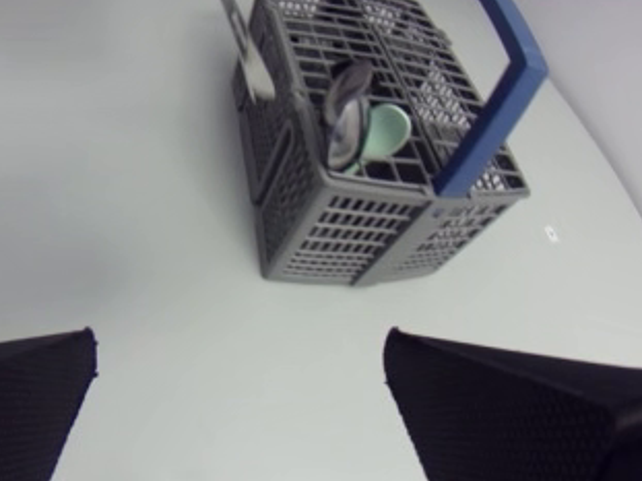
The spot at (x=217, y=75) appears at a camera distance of 16.1 in.
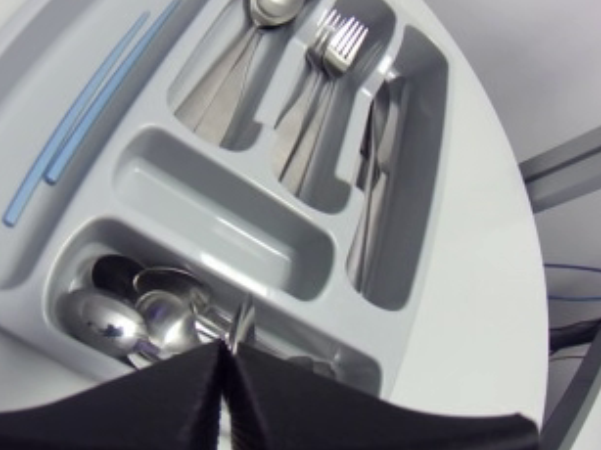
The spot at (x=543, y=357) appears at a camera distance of 17.4 in.
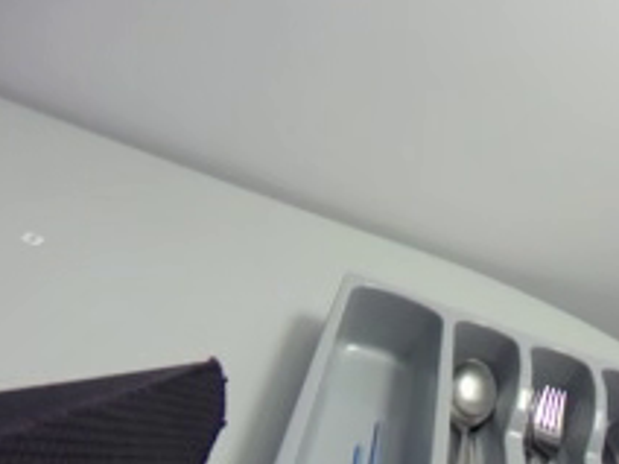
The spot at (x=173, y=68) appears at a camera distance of 29.4 in.
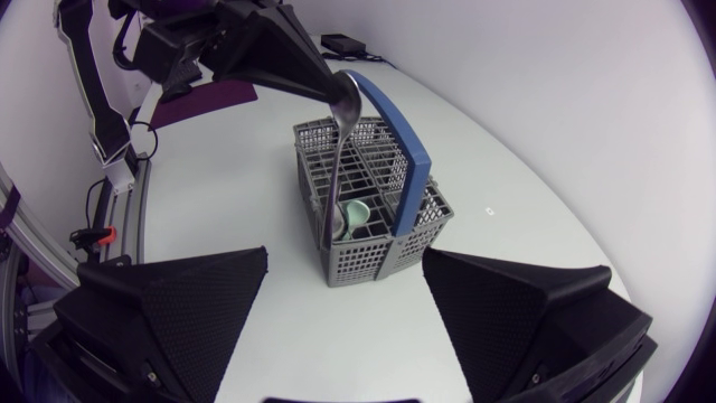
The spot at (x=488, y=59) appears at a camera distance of 22.9 in.
